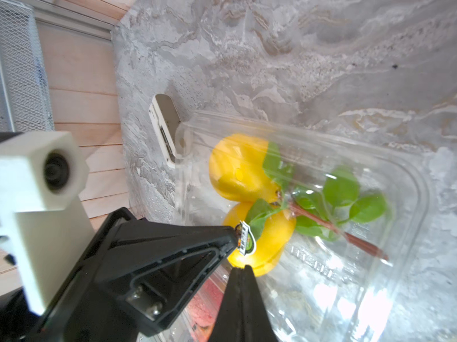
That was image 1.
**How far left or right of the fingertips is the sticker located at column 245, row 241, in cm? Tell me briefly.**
Estimate: 0.1 cm right.

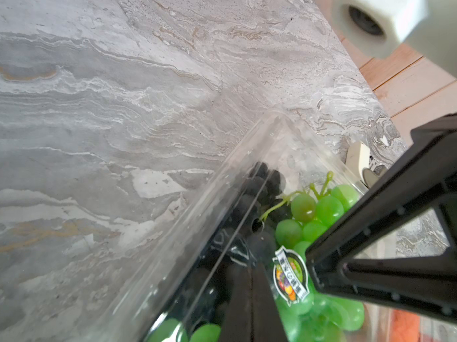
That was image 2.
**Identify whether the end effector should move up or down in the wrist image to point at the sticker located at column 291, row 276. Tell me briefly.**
I'd say down.

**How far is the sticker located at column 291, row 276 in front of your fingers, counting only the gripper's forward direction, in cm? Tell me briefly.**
0.9 cm from the fingertips.

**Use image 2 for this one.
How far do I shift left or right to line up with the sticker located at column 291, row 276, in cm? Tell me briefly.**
Best guess: 1.9 cm right.

